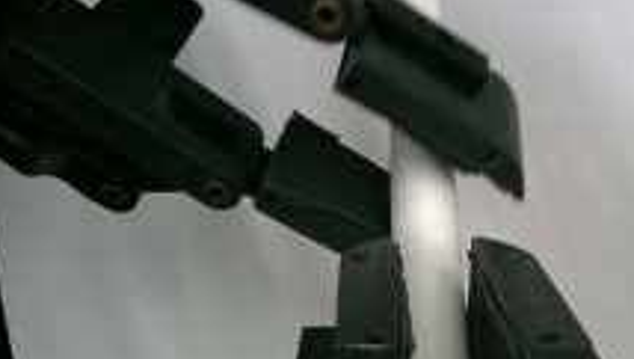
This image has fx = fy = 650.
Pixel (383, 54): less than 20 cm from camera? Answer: Yes.
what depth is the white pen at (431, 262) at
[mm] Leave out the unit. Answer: 95
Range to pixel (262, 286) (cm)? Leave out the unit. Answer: 20.6
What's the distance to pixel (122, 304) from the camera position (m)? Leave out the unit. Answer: 0.213
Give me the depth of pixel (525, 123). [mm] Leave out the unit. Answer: 213
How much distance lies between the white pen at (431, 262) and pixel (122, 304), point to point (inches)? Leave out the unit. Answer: 5.7
